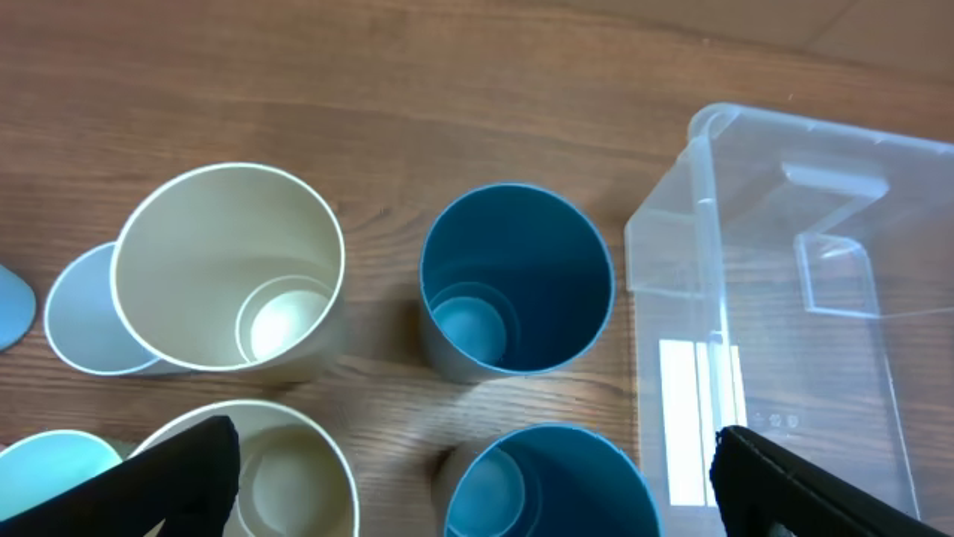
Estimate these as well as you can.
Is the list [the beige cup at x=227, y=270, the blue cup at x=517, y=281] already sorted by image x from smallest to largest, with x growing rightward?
yes
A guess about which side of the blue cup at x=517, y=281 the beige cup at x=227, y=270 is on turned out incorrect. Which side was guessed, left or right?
right
